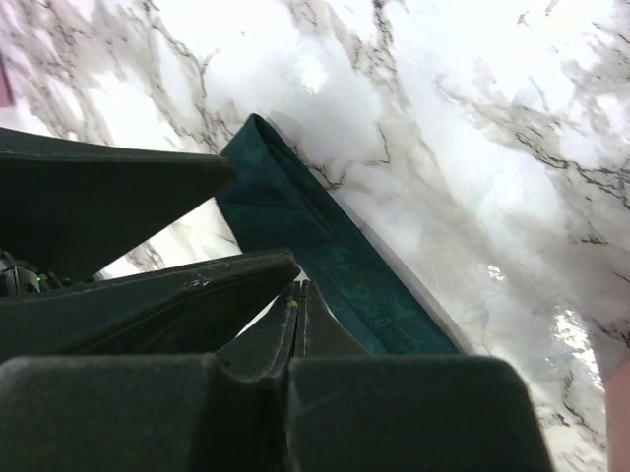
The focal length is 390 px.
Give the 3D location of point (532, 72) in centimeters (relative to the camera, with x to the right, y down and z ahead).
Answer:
(7.5, -5.8, 13.3)

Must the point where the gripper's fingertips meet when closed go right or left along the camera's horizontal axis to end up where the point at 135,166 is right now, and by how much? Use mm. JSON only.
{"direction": "left", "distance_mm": 55}

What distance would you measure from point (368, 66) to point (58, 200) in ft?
0.411

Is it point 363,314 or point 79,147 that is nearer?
point 79,147

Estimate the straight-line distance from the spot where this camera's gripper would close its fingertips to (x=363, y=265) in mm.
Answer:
49

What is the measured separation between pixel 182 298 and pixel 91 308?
2.0cm

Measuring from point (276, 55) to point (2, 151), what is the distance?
116 mm

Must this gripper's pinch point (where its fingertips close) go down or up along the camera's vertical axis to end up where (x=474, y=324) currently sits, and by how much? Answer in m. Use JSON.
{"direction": "down", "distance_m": 0.020}

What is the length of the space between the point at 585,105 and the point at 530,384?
0.389 ft

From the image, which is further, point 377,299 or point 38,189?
point 377,299

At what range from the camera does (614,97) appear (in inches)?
4.90

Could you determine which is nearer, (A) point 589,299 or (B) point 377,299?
(A) point 589,299

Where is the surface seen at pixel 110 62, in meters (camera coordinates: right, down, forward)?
(-0.126, -0.107, 0.233)

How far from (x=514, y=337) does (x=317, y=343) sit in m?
0.121

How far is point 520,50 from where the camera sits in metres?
0.132

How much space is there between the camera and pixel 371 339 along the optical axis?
0.645ft

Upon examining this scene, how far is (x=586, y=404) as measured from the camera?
162 millimetres

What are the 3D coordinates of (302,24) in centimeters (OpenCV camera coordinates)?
(-0.7, -9.3, 16.7)

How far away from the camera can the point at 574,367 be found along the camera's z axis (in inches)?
6.28

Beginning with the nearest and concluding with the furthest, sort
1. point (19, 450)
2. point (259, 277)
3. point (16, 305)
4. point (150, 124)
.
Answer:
point (19, 450)
point (16, 305)
point (259, 277)
point (150, 124)

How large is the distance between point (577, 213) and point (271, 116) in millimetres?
138

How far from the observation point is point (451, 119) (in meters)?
0.151

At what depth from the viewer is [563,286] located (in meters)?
0.151

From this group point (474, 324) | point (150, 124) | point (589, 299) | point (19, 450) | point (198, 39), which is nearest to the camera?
point (19, 450)

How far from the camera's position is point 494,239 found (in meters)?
0.158

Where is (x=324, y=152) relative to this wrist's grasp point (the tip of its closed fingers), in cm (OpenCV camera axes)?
(0.9, -6.0, 3.4)

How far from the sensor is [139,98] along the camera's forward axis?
0.231 metres
